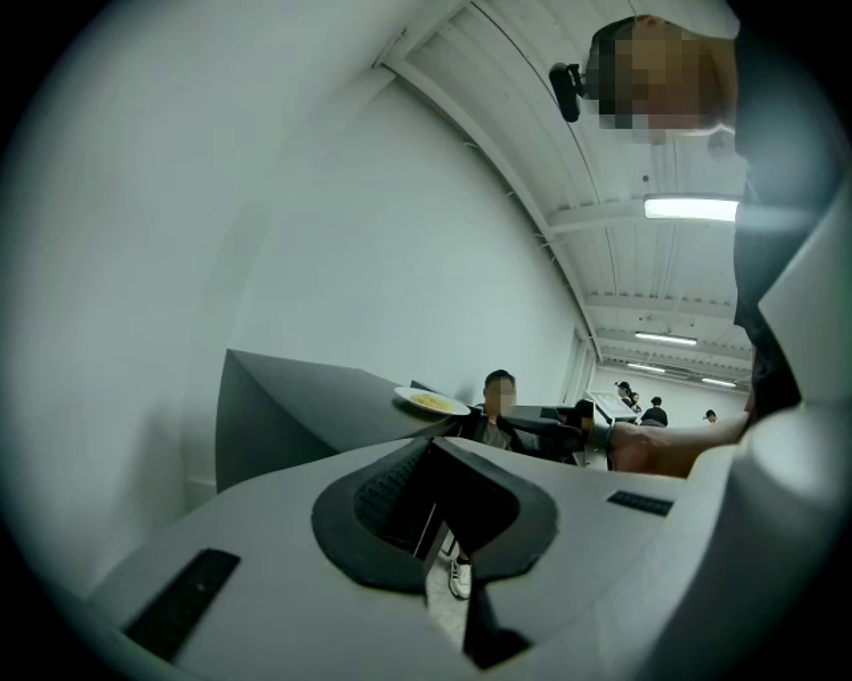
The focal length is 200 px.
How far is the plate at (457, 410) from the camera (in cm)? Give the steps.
Actual size ≈ 15.4 cm
Edge pixels: (395, 391), (469, 413)
Size in pixels = √((469 - 395)² + (413 - 391)²) = 77 px
Distance = focal length × actual size / size in pixels = 200 × 15.4 / 77 = 40.0 cm
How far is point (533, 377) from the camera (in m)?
2.125
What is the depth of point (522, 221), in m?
1.689
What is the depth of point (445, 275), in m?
1.152
